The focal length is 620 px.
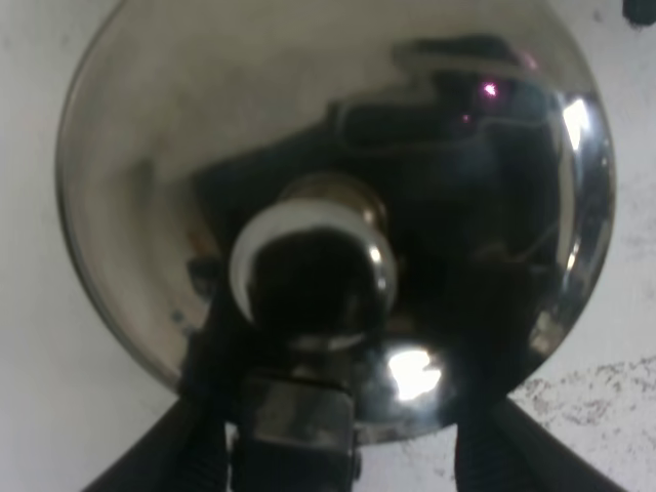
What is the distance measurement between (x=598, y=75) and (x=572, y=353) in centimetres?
8.4

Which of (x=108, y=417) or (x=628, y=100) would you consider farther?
(x=108, y=417)

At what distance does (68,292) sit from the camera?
8.13 inches

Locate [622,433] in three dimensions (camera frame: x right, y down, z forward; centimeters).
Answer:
(9.6, 6.2, 20.4)

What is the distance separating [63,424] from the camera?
225 millimetres

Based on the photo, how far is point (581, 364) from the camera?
0.647 feet

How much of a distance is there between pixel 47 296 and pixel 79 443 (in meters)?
0.058

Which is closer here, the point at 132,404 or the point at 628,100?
the point at 628,100

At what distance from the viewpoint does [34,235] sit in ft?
0.657

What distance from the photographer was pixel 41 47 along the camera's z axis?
7.05 inches

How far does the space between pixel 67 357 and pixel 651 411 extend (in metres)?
0.193

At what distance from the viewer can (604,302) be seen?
190 mm

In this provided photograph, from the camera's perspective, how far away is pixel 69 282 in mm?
205

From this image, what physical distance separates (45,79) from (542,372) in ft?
0.574

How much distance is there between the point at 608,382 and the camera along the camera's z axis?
0.198 metres

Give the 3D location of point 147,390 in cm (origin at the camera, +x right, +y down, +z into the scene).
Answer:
(-6.2, 5.1, 21.7)
